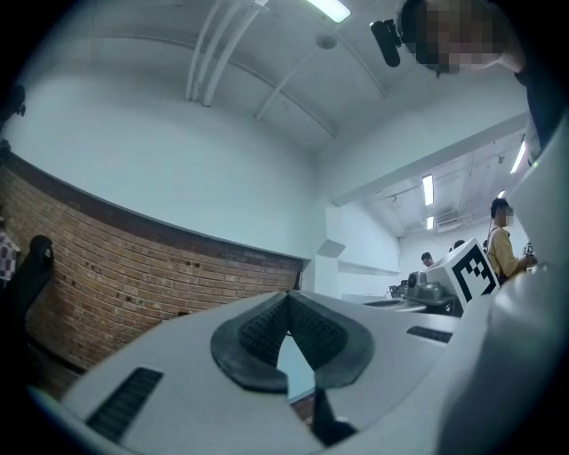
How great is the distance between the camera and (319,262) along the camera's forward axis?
1408mm

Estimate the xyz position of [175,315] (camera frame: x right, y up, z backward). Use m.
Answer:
(-0.782, -0.644, -0.663)

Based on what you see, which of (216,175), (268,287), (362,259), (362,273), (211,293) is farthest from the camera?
(362,273)

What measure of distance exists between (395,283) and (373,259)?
291.6 centimetres

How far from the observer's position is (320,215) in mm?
1503

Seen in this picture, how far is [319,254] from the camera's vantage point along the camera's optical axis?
1.438 m

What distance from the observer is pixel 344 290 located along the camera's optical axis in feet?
6.225

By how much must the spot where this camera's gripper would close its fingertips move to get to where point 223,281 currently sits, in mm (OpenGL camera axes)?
(-516, -402, -849)

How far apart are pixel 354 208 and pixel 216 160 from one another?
7.991 feet

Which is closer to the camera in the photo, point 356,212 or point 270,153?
point 270,153

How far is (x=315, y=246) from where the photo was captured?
1.428 metres

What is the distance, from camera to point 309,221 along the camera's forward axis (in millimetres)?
1572

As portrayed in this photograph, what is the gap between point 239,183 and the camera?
1.137 metres

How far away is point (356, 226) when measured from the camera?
7.659 feet

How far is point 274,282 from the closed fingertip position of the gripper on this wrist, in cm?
123.8

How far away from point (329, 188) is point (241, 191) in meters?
1.094

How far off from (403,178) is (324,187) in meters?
0.939

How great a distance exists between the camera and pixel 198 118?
1.002 meters

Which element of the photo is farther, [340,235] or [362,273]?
[362,273]

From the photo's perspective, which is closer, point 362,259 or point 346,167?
point 346,167

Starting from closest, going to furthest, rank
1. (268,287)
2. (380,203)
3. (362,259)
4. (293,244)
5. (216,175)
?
(216,175)
(268,287)
(293,244)
(362,259)
(380,203)

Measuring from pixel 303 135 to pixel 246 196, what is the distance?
1399 mm

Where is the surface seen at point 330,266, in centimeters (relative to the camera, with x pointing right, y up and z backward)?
(50.0, -49.5, -149.3)

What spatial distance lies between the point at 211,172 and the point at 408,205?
457.4 centimetres

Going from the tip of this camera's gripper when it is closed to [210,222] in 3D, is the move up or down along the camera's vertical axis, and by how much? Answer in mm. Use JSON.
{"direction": "up", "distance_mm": 64}

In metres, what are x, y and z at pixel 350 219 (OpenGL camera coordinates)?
(1.115, 0.089, -2.243)

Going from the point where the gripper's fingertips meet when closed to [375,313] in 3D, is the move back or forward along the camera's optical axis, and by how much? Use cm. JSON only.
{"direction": "back", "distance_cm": 5.4}
